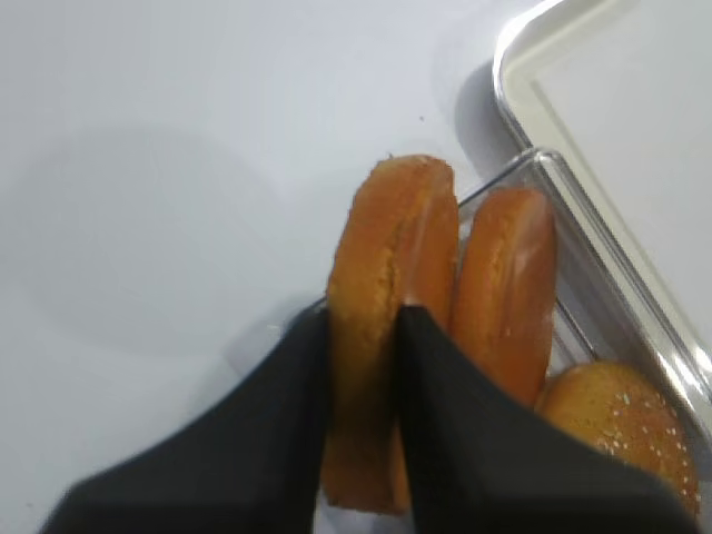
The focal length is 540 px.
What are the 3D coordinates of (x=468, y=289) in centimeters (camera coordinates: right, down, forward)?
(3.8, 1.6, 18.6)

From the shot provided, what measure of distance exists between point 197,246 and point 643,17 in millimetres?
245

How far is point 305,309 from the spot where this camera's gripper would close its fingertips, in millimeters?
137

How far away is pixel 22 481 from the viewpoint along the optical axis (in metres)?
0.248

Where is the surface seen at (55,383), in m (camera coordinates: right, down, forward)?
(-0.137, 0.064, 0.249)

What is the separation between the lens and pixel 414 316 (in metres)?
0.112

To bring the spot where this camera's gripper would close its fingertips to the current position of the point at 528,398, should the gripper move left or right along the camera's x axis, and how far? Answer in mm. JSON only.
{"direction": "right", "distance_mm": 70}

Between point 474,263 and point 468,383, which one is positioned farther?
point 474,263

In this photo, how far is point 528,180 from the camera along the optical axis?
0.816 feet

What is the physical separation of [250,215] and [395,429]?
0.521 ft

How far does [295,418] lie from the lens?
74 mm

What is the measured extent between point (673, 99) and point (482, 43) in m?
0.100

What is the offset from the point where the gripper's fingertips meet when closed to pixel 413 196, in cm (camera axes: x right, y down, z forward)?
(1.2, -3.8, 0.3)

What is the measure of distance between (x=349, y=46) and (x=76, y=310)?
177 millimetres

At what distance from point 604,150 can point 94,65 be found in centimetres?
24.5

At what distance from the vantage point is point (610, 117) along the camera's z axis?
271 mm

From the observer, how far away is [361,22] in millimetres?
262

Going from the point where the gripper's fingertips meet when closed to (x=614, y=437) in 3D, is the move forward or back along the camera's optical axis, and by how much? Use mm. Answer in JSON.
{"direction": "forward", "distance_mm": 90}

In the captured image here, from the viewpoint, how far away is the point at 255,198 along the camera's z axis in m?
0.257

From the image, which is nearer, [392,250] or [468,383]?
[468,383]

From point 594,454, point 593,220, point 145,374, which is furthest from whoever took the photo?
point 145,374

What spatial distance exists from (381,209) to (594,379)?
16.1 cm

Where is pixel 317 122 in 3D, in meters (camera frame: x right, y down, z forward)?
(-0.019, -0.057, 0.260)

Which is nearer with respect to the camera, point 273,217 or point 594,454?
point 594,454

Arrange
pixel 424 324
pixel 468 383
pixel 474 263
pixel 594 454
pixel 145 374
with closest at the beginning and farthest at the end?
1. pixel 594 454
2. pixel 468 383
3. pixel 424 324
4. pixel 474 263
5. pixel 145 374

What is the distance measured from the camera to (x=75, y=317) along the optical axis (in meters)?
0.250

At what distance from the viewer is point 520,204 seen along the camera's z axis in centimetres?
20.6
